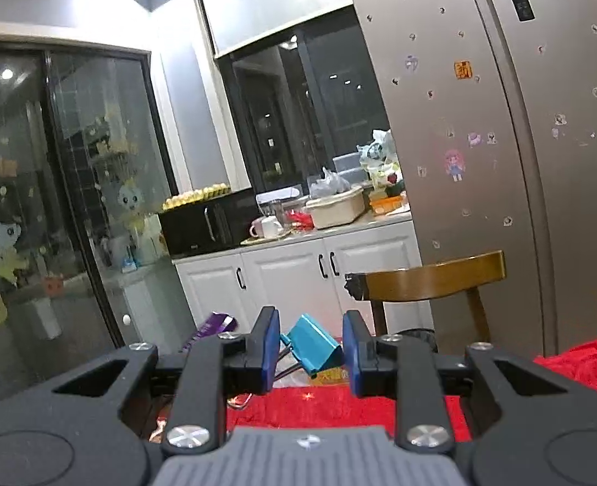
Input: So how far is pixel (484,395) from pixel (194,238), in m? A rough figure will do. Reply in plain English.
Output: approx 2.2 m
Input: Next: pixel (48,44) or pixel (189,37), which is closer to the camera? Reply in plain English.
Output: Pixel (48,44) is closest.
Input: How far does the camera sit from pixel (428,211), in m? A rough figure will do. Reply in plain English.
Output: About 1.3 m.
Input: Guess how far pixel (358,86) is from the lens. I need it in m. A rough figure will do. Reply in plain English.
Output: Pixel (358,86) sits about 2.1 m away.
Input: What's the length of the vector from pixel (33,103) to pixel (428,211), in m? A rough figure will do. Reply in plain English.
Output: Just about 1.9 m.
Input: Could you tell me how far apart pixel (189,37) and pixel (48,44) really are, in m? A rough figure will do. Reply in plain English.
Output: 0.9 m
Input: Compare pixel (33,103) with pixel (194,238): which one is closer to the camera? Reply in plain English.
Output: Pixel (33,103) is nearer.
